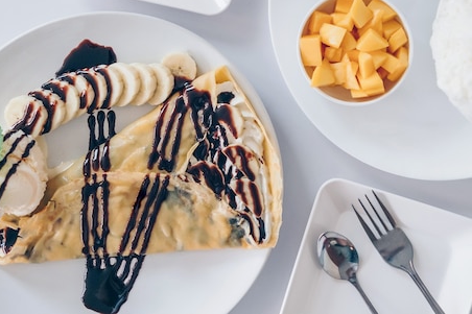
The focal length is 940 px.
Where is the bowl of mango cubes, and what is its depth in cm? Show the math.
Location: (354, 48)
Edge pixels: (305, 21), (404, 75)
Apparent size = √((404 − 305)² + (75 − 21)²) = 113 px
True size ≈ 7.3 cm
Depth = focal length × true size ÷ apparent size = 940 × 7.3 ÷ 113 = 60.7 cm
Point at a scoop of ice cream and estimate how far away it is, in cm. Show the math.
Location: (20, 175)
Edge pixels: (15, 215), (25, 134)
Apparent size = √((25 − 15)² + (215 − 134)²) = 82 px
True size ≈ 5.4 cm
Depth = focal length × true size ÷ apparent size = 940 × 5.4 ÷ 82 = 61.9 cm
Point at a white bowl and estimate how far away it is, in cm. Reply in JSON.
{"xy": [339, 90], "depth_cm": 62.0}
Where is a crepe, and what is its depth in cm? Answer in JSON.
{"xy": [168, 172], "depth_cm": 65.0}
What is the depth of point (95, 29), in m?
0.640
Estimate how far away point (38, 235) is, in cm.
63.7
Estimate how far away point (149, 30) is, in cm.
63.9
